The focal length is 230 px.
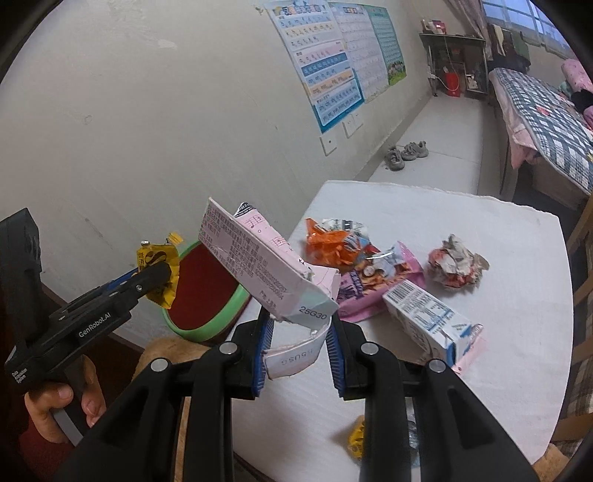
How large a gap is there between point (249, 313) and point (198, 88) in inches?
21.88

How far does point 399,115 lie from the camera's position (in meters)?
1.246

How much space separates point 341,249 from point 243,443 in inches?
11.96

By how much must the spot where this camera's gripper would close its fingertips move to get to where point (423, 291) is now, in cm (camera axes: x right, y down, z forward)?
(13.5, 0.9, 8.9)

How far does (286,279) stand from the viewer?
0.086 metres

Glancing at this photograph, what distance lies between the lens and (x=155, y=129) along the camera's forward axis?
1.346 feet

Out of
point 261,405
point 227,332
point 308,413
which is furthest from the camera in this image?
point 227,332

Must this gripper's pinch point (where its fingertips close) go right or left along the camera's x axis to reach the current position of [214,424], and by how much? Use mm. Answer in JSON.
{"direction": "left", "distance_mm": 22}

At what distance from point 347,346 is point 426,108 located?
7.317 ft

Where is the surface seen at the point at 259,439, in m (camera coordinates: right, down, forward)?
(-0.050, 0.250, 0.222)

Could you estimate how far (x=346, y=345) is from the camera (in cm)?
7.9

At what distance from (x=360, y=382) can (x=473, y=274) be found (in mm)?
265

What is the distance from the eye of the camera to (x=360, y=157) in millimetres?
1055

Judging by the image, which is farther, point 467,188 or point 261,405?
point 467,188

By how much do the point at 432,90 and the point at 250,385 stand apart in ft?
8.870

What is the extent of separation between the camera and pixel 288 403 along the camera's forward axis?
24.6 centimetres

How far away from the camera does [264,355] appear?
80 mm

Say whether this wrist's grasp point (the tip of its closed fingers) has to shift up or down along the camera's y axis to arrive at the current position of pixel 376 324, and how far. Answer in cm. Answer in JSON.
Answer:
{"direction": "down", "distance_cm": 6.0}

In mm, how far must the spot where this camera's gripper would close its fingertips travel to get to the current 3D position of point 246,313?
251

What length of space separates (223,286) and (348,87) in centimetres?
95.8

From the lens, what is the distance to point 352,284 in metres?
0.271

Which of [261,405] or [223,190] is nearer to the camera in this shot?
[261,405]

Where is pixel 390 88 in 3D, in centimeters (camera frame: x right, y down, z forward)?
(57.4, -100.3, 106.3)

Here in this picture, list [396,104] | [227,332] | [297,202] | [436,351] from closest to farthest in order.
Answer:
[436,351], [227,332], [297,202], [396,104]

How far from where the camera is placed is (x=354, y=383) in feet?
0.204

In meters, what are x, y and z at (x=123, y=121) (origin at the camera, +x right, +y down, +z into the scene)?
(-0.397, -0.293, 0.344)

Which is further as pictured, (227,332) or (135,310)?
(135,310)
